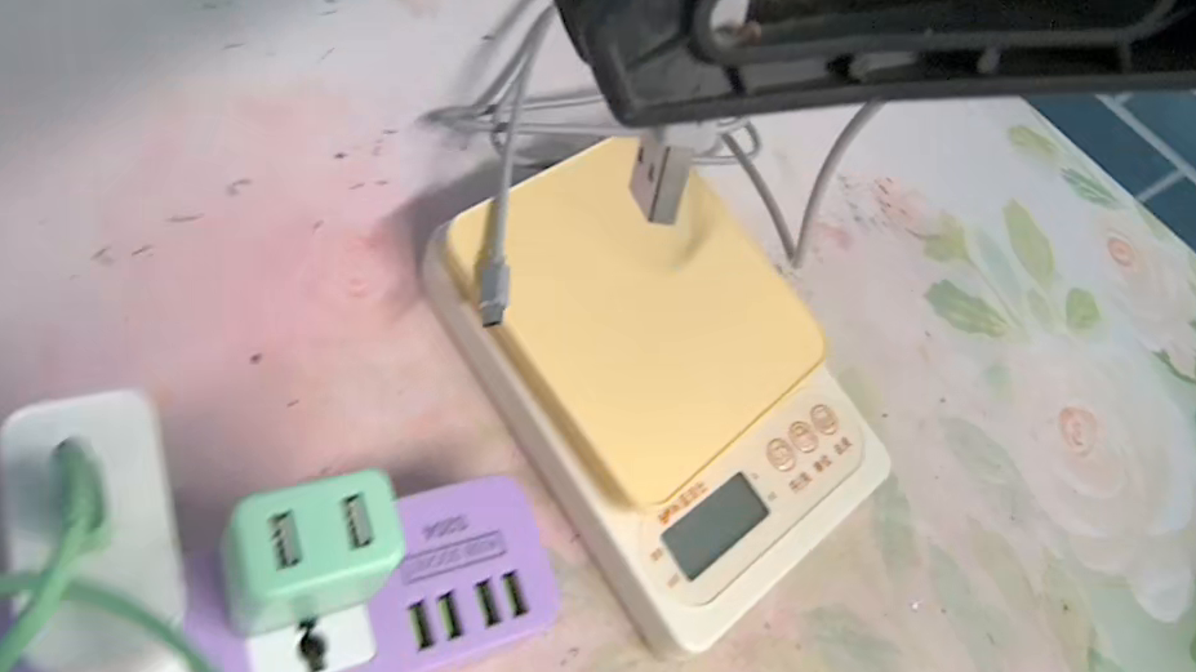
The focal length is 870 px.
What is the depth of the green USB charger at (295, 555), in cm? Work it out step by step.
Physical size ~ 4.2 cm
Endpoints: (224, 571), (401, 532)
Size in the image = sqrt((401 - 224)**2 + (571 - 532)**2) = 181 px
Depth = focal length * physical size / size in the image = 870 * 4.2 / 181 = 20.2 cm
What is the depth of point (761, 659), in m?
0.318
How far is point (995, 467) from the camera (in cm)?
40.5
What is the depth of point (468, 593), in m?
0.262
